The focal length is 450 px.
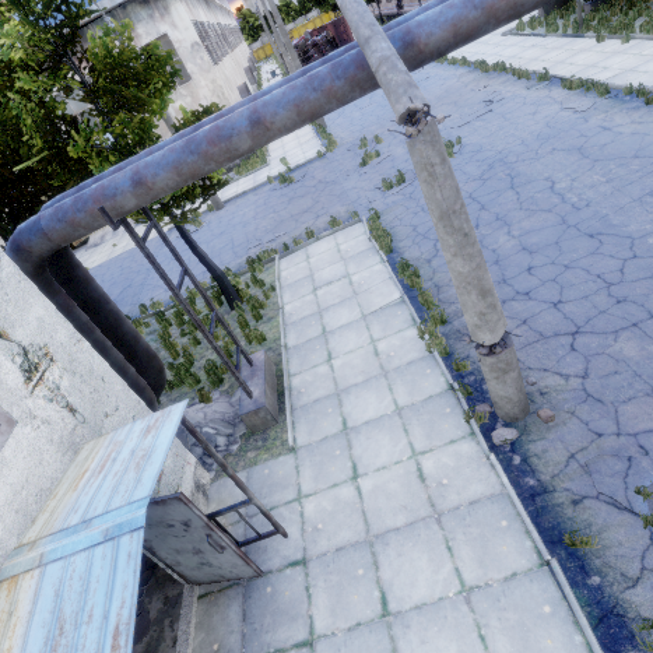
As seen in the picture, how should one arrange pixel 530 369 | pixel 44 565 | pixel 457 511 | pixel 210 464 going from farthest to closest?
1. pixel 210 464
2. pixel 530 369
3. pixel 457 511
4. pixel 44 565

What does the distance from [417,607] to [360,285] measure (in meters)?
7.36

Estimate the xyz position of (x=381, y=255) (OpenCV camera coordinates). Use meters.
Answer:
(1.44, -1.96, 12.03)

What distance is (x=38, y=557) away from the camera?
4.15 metres

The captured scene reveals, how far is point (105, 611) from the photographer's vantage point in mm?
3582

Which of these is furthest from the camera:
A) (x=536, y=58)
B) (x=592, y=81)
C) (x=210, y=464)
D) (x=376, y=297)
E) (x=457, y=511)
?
(x=536, y=58)

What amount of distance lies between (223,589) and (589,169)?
12.2 meters

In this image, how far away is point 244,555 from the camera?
20.9ft

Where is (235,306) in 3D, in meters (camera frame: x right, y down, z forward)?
(-2.60, -0.59, 12.55)

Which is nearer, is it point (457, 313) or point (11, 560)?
point (11, 560)

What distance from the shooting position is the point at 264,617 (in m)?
6.35

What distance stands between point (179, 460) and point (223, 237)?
494 inches

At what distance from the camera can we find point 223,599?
22.2 feet

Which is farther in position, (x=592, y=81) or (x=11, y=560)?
(x=592, y=81)

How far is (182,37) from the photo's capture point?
2269 centimetres

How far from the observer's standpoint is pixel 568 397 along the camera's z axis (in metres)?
6.99

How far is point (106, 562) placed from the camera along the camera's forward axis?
3.85 meters

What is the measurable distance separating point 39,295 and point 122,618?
443 cm

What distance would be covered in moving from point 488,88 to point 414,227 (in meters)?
10.8

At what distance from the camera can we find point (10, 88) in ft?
28.3

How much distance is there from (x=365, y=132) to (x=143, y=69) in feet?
46.7

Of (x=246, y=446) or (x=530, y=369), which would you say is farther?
(x=246, y=446)

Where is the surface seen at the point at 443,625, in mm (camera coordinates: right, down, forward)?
(1343, 3446, 5493)
